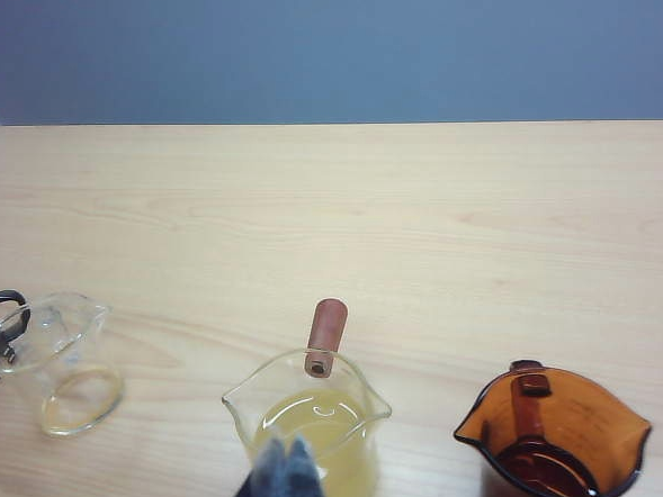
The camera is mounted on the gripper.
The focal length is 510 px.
Operator: What's the range from the camera to the point at (275,309)?
Robot: 36.1 cm
Operator: Work out how far the point at (650,61) is from the point at (275,309).
Robot: 43.5 cm
Operator: Let me check the distance from the point at (296,142) to the point at (187,345).
Robot: 31.4 cm
Operator: Please report the distance between the lens and the point at (650,61).
Robot: 49.4 cm
Operator: Give an estimate of the distance between the point at (222,142) and the point at (375,47).
Robot: 20.9 cm
